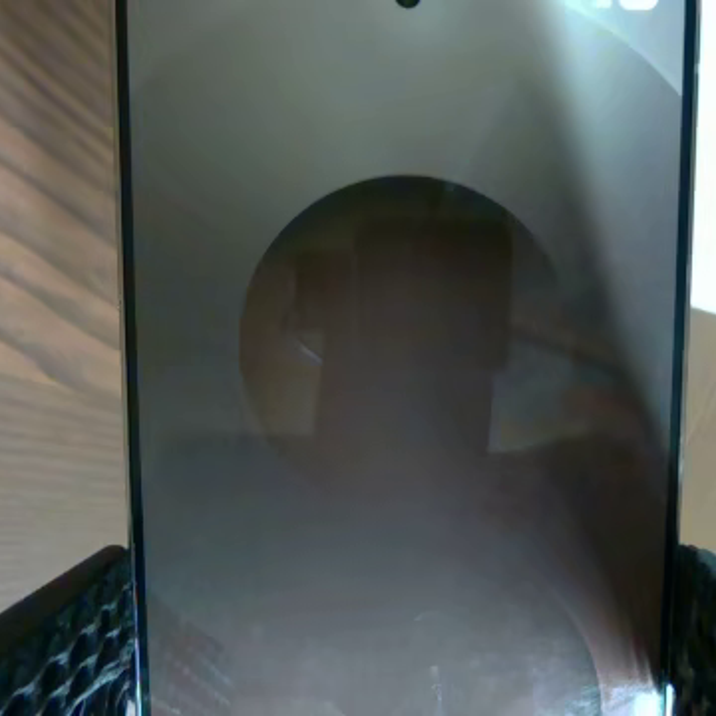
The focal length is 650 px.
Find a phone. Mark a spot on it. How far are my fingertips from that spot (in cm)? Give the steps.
Where the fingertips would meet: pixel (403, 587), depth ≈ 9.5 cm
Phone: pixel (408, 181), depth ≈ 8.4 cm
Ahead = object depth − fingertip depth = 8.4 − 9.5 = -1.1 cm
Right of the fingertips ≈ 0.1 cm
Down from the fingertips ≈ -5.7 cm
Distance = √(ahead² + right² + down²) = √((-1.1)² + 0.1² + (-5.7)²) = 5.8 cm
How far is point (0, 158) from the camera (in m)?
0.190
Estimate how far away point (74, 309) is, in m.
0.229
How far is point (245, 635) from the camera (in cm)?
9.2
